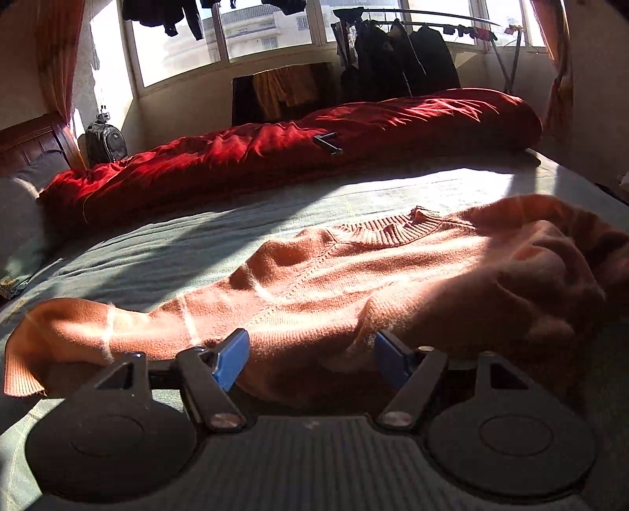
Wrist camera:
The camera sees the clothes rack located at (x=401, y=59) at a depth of 1229 millimeters.
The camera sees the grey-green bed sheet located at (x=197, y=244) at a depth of 528 millimeters.
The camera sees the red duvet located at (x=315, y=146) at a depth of 726 millimeters.
